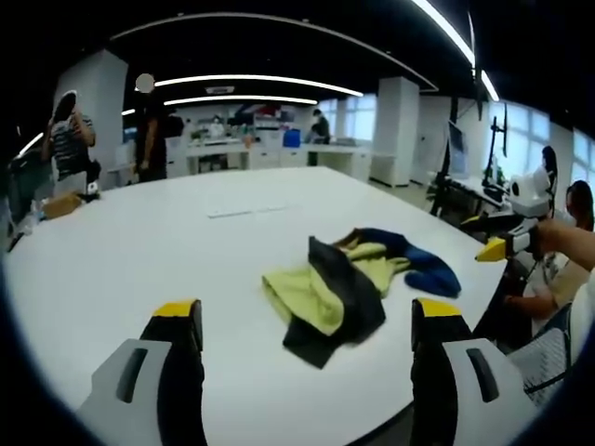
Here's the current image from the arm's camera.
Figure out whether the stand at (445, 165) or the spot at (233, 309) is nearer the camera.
That would be the spot at (233, 309).

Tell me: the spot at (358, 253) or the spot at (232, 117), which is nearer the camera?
The spot at (358, 253) is nearer.

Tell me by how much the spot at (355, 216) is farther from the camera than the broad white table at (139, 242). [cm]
22 cm, approximately.

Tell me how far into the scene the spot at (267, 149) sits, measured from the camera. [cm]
Somewhere near 234 cm.

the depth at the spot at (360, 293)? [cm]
Estimated at 26 cm.

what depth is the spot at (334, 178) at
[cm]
It's about 105 cm away.

